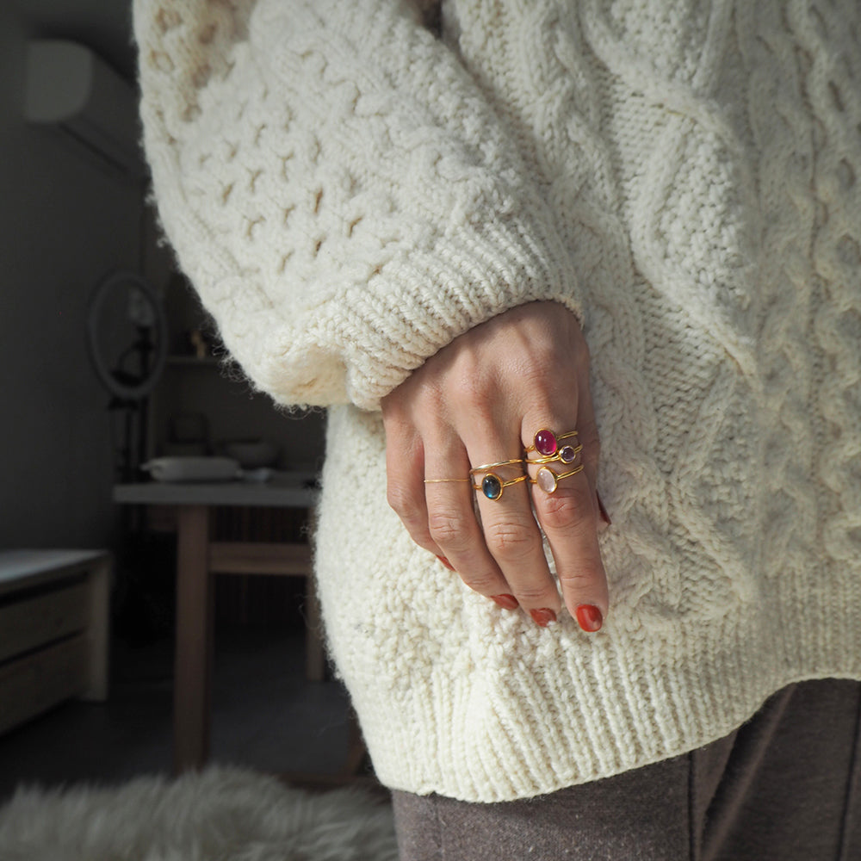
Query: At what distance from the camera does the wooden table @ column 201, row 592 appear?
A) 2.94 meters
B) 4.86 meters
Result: A) 2.94 meters
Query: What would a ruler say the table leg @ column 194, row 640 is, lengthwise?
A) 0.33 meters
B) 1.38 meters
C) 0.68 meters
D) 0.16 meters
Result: C) 0.68 meters
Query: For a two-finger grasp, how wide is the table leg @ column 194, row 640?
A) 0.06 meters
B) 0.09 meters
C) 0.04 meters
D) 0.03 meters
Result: B) 0.09 meters
